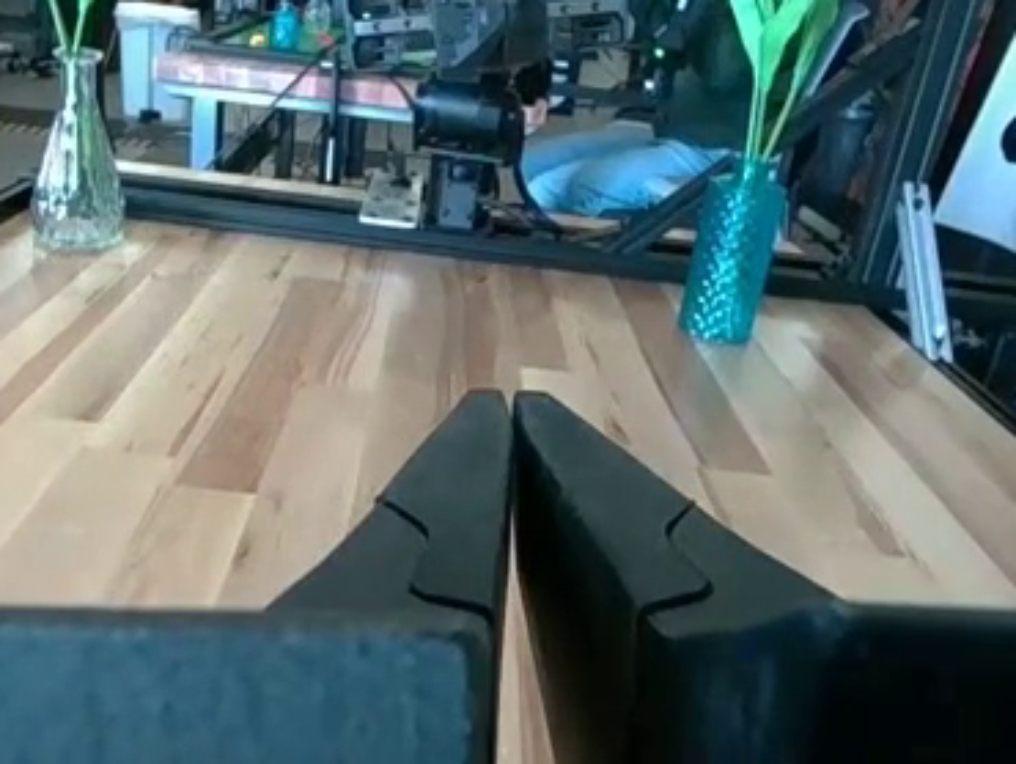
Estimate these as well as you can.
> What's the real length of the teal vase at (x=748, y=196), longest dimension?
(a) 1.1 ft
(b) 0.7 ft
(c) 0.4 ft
(c) 0.4 ft
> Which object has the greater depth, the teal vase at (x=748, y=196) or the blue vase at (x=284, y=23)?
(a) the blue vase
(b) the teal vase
(a) the blue vase
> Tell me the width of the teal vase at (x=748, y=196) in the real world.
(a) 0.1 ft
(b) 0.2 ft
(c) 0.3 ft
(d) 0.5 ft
(b) 0.2 ft
